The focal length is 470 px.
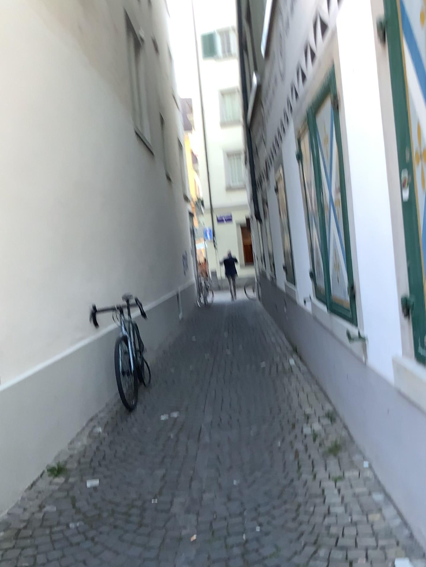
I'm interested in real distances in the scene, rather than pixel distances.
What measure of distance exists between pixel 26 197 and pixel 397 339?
2.56m

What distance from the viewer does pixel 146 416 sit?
4129 millimetres

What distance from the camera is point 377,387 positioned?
2320 mm

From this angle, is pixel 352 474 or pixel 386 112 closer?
pixel 386 112

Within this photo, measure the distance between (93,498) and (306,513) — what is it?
1.22 metres

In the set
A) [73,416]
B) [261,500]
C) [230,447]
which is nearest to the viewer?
[261,500]

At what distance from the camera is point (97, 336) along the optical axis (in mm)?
4539

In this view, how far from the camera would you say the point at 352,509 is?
2.32 meters

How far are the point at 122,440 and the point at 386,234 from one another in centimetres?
256

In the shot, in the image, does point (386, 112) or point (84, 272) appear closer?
point (386, 112)

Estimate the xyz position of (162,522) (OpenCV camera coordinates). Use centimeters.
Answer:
(-26, 127, 244)

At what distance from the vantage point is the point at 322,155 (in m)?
3.17

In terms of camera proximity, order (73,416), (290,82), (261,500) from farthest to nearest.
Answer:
(290,82) → (73,416) → (261,500)

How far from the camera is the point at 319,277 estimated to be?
3.67 m

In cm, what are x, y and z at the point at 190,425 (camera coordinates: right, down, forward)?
(-17, 121, 384)

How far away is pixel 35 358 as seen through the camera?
10.5ft

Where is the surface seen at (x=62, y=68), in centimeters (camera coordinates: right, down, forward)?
(-135, -188, 425)

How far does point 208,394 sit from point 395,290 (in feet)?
9.63

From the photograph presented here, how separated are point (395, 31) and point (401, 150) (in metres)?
0.42

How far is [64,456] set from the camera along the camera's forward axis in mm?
3328

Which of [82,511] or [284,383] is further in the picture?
[284,383]

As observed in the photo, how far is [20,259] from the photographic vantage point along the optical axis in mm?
3115

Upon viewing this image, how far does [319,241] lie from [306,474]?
164 cm
